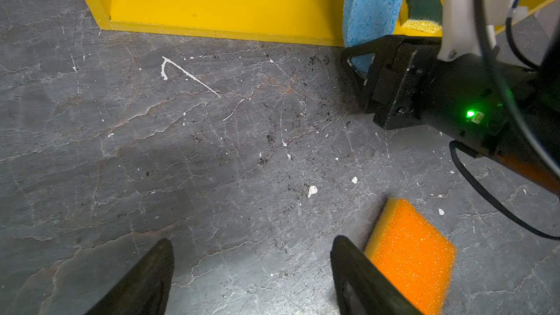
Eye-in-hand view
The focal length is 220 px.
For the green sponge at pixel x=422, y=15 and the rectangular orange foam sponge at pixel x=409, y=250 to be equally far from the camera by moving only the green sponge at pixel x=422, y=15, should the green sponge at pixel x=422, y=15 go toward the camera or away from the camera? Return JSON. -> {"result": "toward the camera"}
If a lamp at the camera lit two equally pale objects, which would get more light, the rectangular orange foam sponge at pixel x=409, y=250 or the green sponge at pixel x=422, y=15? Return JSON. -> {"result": "the rectangular orange foam sponge"}
